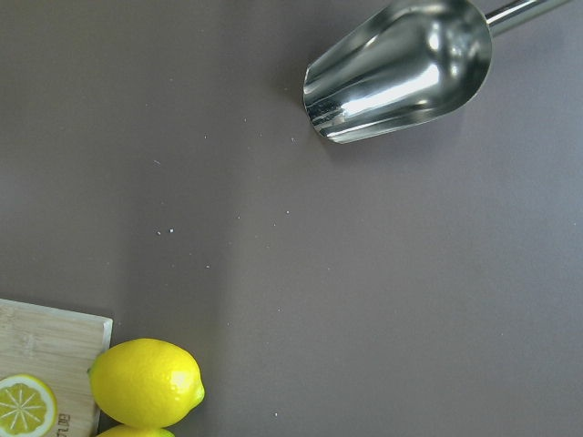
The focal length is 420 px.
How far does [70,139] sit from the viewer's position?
0.364m

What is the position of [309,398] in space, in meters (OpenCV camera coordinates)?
(0.015, 0.163, 0.378)

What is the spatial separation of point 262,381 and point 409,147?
0.244 m

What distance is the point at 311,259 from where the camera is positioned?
1.219 ft

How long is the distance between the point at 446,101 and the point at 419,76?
0.029 metres

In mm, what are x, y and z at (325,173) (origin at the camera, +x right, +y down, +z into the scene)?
(29, -38, 368)

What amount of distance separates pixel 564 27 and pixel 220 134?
31.2 centimetres

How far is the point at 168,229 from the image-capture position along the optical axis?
36.9 cm

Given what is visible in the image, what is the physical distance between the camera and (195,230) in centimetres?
36.9

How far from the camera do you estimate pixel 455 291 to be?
14.73 inches

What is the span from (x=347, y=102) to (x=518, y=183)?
0.552 feet

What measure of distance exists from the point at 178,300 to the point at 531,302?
1.028 ft

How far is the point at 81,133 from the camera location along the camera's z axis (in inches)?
14.34

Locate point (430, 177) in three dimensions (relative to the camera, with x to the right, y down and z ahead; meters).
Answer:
(0.121, -0.034, 0.369)

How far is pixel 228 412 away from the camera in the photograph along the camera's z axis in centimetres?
37.7

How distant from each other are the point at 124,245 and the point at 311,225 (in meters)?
0.165

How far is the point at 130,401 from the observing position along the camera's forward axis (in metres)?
0.320

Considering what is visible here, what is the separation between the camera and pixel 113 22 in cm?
36.0
